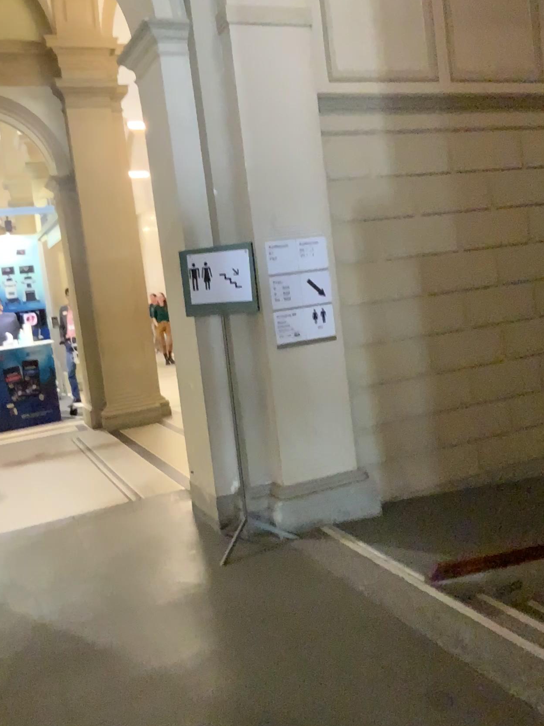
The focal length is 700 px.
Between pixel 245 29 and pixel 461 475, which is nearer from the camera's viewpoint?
pixel 245 29

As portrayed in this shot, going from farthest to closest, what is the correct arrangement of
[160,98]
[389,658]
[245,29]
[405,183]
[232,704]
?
[405,183], [160,98], [245,29], [389,658], [232,704]

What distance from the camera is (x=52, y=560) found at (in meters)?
4.37

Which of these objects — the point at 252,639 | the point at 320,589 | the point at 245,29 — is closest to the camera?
the point at 252,639

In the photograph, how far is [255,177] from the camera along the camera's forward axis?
4.28 metres

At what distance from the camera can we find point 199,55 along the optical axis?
14.1 ft

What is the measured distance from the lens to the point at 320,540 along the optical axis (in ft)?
13.7

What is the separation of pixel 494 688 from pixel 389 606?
74cm

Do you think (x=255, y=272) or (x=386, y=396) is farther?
(x=386, y=396)

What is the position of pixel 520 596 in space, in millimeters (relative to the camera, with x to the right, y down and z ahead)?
(1285, 1207, 3668)

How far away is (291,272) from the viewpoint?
4.37 m

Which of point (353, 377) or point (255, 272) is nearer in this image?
point (255, 272)

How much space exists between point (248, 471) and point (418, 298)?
1695 mm

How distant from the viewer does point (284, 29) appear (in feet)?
14.0

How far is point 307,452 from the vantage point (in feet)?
14.7

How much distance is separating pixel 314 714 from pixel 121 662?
3.13 ft

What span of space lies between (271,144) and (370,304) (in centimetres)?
128

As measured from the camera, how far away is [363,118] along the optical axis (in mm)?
4713

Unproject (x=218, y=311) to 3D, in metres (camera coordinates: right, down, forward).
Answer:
(-0.32, -0.32, 4.28)

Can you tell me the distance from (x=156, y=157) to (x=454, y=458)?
2.90 m

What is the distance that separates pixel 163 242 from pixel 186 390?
100cm

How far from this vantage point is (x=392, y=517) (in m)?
4.51

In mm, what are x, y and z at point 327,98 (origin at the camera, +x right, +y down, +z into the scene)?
(365, -1749, 4586)
